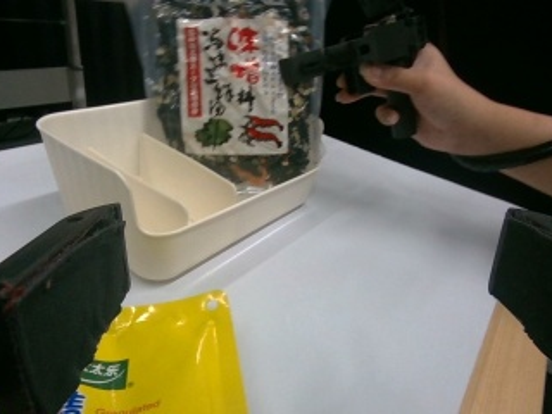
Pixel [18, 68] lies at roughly 158.5 centimetres from the camera.
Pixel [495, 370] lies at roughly 27.0 centimetres from the camera.
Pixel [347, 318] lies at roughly 28.0 centimetres from the camera.
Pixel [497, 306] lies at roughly 32.4 centimetres from the camera.
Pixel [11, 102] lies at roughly 159.9 centimetres from the camera.
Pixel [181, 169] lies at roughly 33.2 centimetres from the camera.
